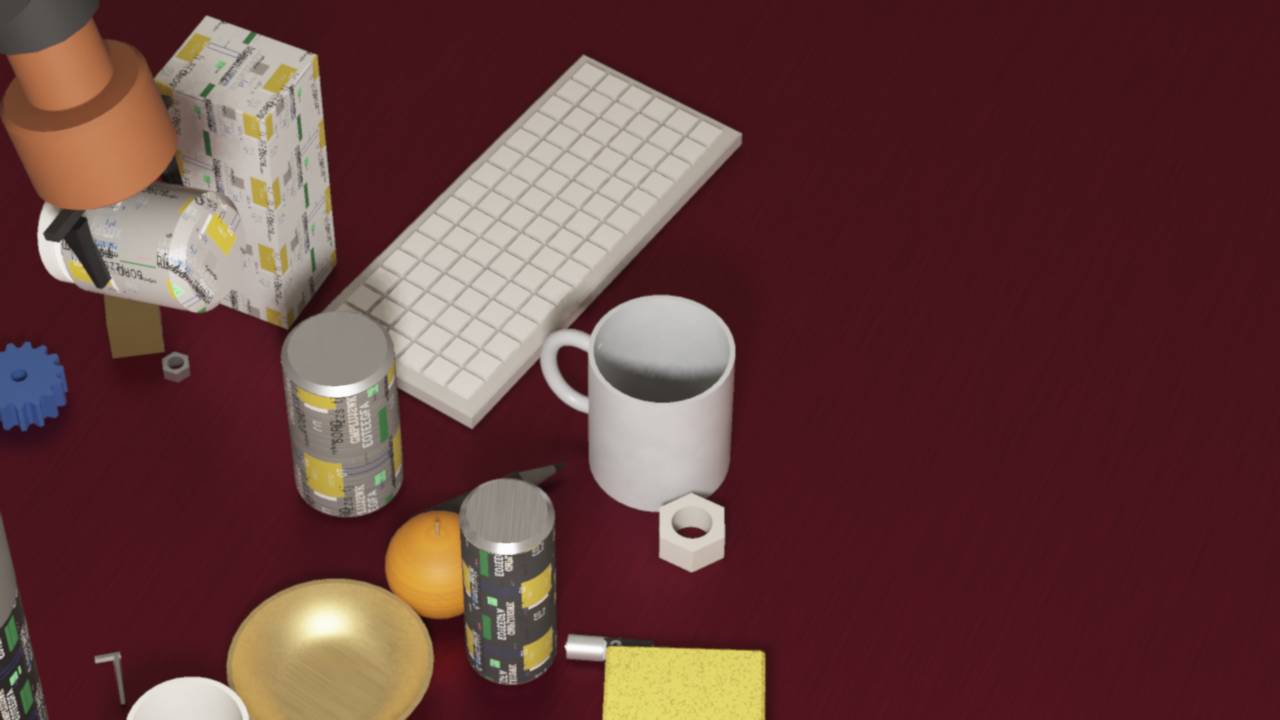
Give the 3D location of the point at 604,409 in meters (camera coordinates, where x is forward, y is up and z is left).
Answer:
(1.891, -0.029, 0.021)

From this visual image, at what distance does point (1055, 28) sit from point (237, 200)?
610 mm

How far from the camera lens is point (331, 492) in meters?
1.913

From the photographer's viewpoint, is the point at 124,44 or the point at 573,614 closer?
the point at 124,44

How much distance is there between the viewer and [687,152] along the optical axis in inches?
83.19

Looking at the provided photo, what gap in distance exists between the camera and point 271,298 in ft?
6.610

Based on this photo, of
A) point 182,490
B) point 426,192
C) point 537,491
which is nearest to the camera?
point 537,491

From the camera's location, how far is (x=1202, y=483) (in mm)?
1959

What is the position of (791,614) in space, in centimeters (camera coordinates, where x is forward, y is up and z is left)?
(189.2, -15.1, -9.0)

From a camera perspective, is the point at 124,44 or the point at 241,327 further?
the point at 241,327

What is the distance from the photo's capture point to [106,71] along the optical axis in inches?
63.62

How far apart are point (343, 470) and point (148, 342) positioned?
0.191m

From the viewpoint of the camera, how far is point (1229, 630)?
6.192 ft

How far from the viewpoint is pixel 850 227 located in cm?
209.4

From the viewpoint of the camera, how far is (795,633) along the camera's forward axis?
1.883 meters

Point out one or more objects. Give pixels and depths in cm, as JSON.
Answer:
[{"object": "hex key", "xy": [117, 674], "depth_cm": 185.4}, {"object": "mug", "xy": [654, 369], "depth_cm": 196.8}]

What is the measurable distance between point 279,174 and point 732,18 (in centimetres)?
42.1

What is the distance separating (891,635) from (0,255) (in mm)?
636
